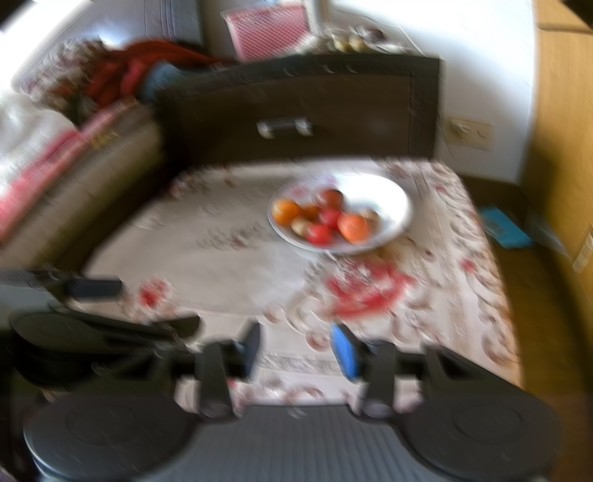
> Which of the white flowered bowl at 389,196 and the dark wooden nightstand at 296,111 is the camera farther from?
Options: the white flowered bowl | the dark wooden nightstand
the dark wooden nightstand
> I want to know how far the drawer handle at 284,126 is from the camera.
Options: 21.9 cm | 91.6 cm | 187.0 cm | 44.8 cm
44.8 cm
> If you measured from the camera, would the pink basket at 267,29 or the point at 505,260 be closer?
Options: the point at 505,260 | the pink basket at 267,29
the pink basket at 267,29
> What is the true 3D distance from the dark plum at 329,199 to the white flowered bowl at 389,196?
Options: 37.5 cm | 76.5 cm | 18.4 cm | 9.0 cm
9.0 cm
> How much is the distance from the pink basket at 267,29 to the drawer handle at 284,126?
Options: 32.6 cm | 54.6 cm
32.6 cm
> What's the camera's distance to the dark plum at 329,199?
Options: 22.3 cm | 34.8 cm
34.8 cm
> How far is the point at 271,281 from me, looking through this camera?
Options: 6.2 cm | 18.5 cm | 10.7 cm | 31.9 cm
31.9 cm
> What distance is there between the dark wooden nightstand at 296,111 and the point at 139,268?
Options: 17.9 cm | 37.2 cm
37.2 cm
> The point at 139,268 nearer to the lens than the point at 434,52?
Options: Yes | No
Yes
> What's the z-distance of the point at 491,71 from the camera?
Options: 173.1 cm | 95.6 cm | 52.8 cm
52.8 cm
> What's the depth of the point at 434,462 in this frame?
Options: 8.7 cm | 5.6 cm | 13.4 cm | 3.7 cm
3.7 cm
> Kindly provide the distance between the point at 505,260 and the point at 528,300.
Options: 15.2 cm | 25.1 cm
15.2 cm
